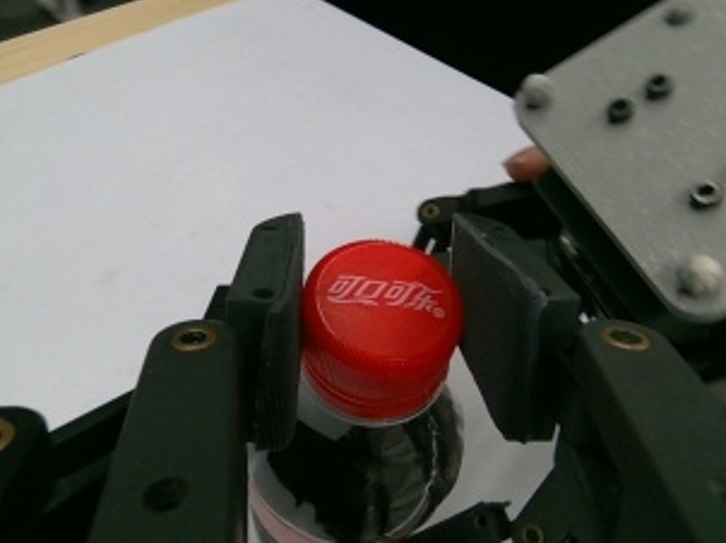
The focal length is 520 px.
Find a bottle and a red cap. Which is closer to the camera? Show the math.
Bottle: pixel (354, 486), depth ~ 13.3 cm
Red cap: pixel (381, 303), depth ~ 10.0 cm
Comparison: 10.0 < 13.3
Answer: red cap
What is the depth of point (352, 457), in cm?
13.3
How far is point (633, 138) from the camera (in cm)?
9.3
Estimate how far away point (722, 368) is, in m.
0.116
